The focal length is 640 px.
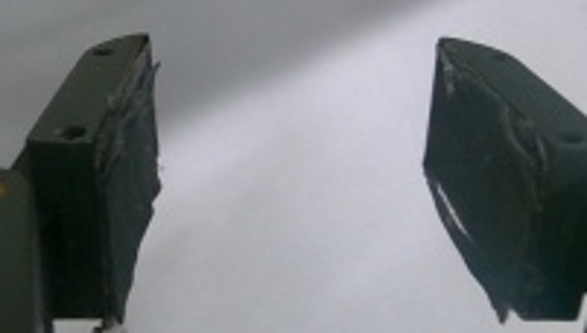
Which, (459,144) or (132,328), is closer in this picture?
(459,144)

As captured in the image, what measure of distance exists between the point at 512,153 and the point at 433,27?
11.8 centimetres

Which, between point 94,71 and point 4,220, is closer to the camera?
point 4,220

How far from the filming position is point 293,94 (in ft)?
0.554

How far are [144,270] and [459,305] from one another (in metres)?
0.074

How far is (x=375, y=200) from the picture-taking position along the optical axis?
6.38 inches

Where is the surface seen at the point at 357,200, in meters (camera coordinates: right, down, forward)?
(0.016, 0.008, 0.161)

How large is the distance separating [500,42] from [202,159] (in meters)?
0.106

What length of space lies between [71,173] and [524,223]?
0.188ft

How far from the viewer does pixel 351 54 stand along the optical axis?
181 mm

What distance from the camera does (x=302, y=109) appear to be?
168mm

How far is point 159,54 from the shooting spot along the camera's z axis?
0.163m

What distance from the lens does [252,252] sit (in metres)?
0.147

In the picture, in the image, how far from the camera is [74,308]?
82 millimetres

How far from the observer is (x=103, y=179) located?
78mm

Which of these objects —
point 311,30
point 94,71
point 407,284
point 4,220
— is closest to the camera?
point 4,220

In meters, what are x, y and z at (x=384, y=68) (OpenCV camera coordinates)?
(0.026, -0.028, 0.182)

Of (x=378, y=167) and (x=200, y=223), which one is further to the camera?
(x=378, y=167)

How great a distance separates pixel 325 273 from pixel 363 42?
71 millimetres

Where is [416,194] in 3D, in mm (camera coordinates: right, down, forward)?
(31, 7, 167)

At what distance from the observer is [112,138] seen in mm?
82

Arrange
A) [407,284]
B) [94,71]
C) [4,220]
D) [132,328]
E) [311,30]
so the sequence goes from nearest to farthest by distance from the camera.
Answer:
[4,220] < [94,71] < [132,328] < [407,284] < [311,30]

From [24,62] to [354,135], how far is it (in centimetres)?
8.6
